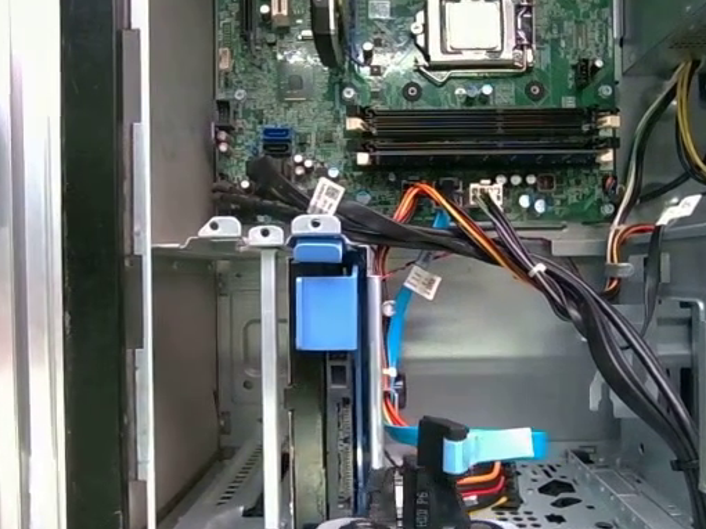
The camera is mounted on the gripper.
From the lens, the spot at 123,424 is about 18.1 centimetres away.
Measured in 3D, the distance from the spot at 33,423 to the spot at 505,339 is 31.1 centimetres.
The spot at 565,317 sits 27.8 centimetres from the camera.
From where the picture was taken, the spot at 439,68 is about 33.2 centimetres away.
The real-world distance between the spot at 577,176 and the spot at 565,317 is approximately 10.0 centimetres.
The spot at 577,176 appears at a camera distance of 33.0 centimetres.
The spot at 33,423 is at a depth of 36.1 centimetres.
